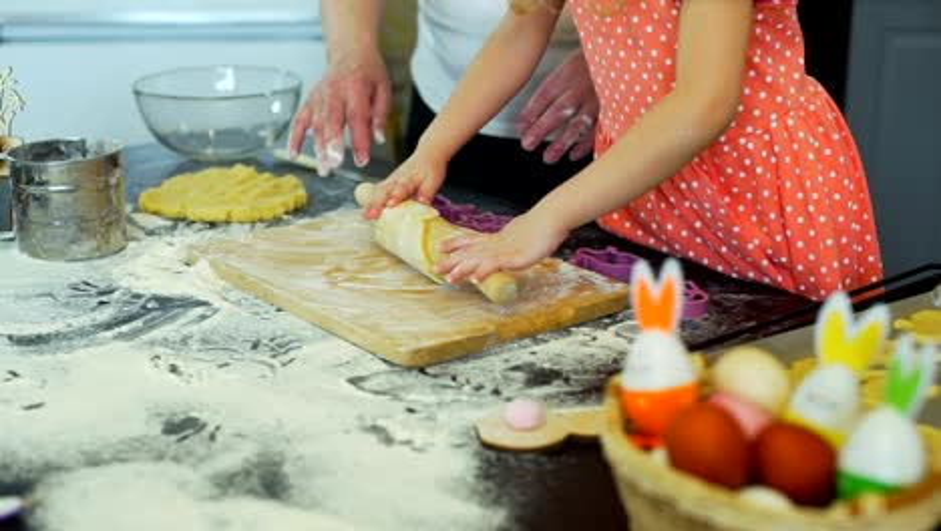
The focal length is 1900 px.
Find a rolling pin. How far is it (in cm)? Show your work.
Location: (425, 242)
Endpoints: (354, 194), (515, 298)
Span in pixels = sqrt((515 - 354)**2 + (298 - 194)**2) = 192 px
Physical span ~ 17.2 cm
Depth = focal length * physical span / span in pixels = 1900 * 17.2 / 192 = 170.2 cm
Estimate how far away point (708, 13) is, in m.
1.585
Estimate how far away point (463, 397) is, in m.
1.458
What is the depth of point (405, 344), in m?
1.519
